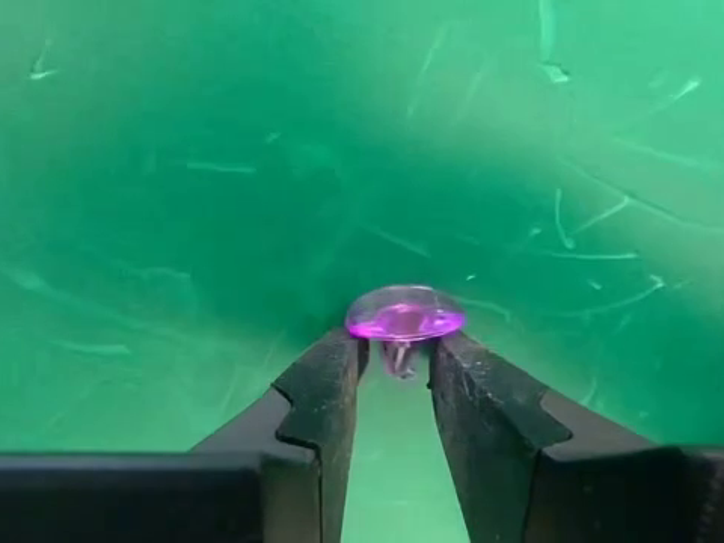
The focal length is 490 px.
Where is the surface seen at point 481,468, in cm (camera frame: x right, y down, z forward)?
(1.9, 3.1, 7.6)

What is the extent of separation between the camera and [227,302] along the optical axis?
10.9 cm

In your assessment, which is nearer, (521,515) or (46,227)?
(521,515)

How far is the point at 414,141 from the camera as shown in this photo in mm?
101

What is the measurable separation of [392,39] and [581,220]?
0.06m

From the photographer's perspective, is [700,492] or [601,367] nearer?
[700,492]

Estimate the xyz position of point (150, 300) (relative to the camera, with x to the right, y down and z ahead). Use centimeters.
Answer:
(-4.6, 0.6, 10.6)

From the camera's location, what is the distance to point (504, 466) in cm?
6.8

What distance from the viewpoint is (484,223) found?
111mm

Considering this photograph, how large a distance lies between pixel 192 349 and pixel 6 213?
4.6 cm

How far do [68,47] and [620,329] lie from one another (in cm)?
13.8

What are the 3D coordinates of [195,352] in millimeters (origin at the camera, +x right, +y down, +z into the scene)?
(-39, 19, 113)

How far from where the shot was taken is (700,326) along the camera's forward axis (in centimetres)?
13.0

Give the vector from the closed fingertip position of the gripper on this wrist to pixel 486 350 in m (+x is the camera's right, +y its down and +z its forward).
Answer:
(0.013, -0.004, -0.019)

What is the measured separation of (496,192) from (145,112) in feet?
0.24

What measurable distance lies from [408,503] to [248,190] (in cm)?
10.1

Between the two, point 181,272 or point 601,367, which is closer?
point 181,272

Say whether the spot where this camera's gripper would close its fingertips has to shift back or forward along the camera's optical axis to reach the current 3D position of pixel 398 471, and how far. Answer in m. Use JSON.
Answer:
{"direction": "forward", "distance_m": 0.026}

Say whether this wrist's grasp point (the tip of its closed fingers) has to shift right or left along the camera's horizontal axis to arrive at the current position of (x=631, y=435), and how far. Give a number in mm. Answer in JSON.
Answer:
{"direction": "right", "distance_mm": 25}

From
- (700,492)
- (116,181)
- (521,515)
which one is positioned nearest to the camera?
(700,492)

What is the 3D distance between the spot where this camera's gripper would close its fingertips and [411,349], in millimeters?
6

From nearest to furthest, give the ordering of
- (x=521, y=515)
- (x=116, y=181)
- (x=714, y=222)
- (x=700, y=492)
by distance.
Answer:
(x=700, y=492) < (x=521, y=515) < (x=116, y=181) < (x=714, y=222)

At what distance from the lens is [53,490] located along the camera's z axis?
0.108 ft

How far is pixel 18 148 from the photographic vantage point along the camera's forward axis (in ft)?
0.30

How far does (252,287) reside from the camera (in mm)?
108

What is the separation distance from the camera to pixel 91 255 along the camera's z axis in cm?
10.0
